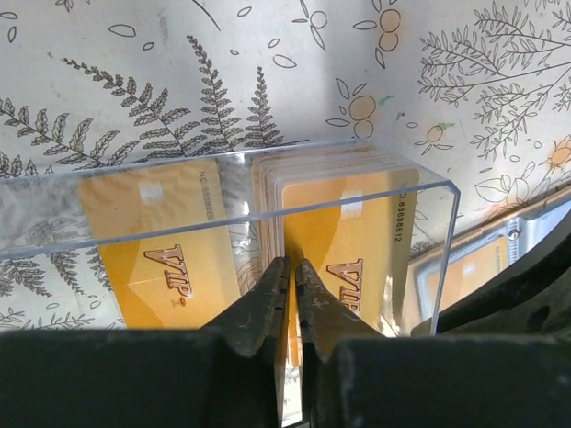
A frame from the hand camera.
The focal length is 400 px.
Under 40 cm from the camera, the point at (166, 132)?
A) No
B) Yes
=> B
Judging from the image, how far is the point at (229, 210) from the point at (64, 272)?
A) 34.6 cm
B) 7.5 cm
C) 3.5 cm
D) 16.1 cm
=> B
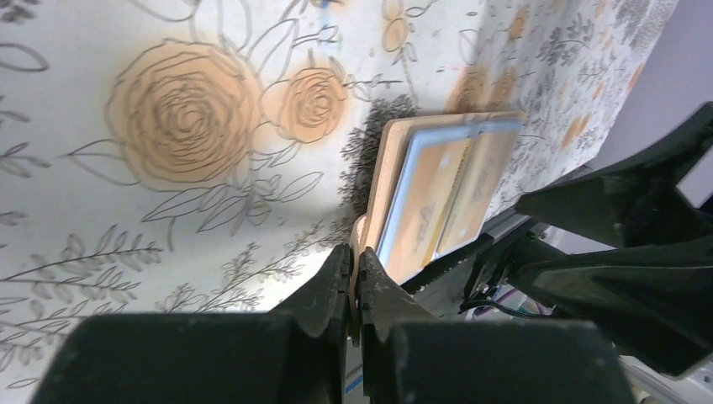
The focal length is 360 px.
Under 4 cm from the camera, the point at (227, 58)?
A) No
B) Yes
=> A
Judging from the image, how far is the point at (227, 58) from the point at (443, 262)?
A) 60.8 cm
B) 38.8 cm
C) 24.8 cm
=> C
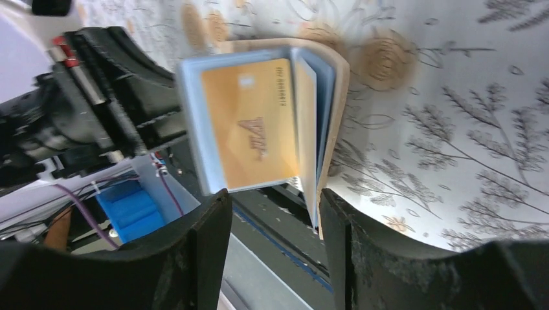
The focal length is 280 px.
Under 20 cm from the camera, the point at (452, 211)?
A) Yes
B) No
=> A
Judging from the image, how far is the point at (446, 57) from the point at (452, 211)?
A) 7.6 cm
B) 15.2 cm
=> A
